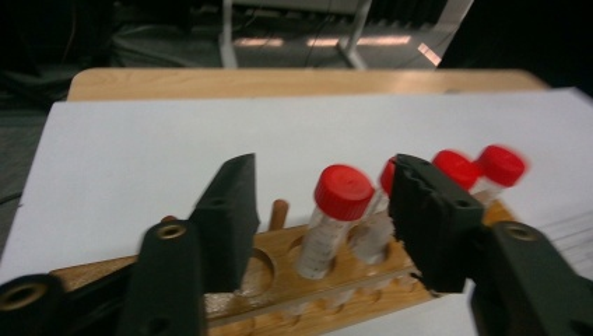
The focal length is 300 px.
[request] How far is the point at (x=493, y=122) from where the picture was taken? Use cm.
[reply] Its depth is about 42.8 cm.
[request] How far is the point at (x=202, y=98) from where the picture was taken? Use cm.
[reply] Its depth is about 37.6 cm.
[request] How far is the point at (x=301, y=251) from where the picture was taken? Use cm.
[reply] Its depth is about 13.4 cm.
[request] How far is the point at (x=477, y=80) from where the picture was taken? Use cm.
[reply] Its depth is about 56.2 cm.
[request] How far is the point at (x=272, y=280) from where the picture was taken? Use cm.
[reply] Its depth is about 13.3 cm.
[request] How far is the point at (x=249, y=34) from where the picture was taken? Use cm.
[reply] Its depth is about 181.4 cm.
